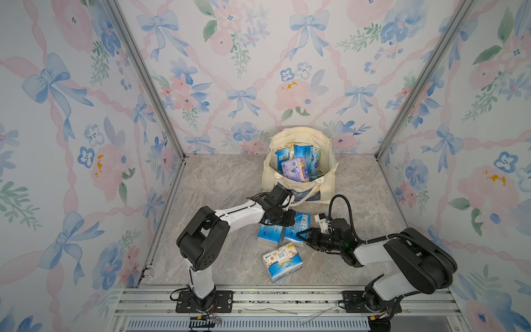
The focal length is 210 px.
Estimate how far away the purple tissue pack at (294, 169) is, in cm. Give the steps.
Endpoints: (280, 169), (309, 169)
Physical span ≈ 12.3 cm
Span in pixels = 309 - 280 = 29 px
Distance from the camera = focal length × physical span / span in pixels = 210 × 12.3 / 29 = 89.1 cm
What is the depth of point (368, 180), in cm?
112.9
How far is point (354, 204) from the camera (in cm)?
102.6
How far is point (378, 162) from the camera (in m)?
1.258
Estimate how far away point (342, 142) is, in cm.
121.7
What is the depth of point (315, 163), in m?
0.983
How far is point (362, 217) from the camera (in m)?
0.986
